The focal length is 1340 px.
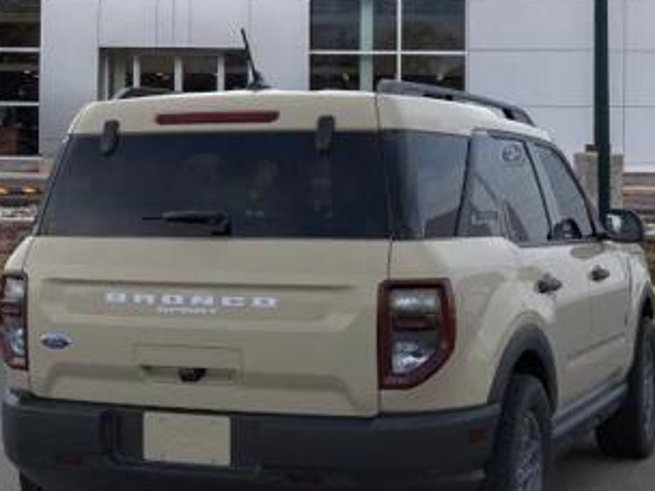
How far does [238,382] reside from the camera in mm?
4578

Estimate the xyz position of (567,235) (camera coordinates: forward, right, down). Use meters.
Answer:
(6.00, 1.07, -0.04)

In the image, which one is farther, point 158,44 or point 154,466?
point 158,44

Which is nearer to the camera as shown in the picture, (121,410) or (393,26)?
(121,410)

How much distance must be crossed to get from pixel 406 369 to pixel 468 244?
553 mm

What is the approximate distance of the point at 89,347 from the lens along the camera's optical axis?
4.73m

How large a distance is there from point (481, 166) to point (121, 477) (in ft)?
5.91

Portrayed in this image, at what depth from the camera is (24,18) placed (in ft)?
101

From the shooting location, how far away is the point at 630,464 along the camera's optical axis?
721cm

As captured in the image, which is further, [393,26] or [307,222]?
[393,26]

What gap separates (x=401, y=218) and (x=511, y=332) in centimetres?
65

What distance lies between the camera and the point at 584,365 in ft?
19.4

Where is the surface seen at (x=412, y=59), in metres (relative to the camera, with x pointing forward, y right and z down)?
(30.10, 1.92, -4.21)

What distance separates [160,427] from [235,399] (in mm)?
292

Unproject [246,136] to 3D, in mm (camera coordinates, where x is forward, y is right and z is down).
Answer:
(4807, -292, -393)

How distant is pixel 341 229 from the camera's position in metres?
4.59

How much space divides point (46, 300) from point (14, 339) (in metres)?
0.22

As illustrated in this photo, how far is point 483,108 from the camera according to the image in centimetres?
603

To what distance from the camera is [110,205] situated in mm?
4884

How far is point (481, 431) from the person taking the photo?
4.56 metres

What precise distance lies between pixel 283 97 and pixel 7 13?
27.6 m
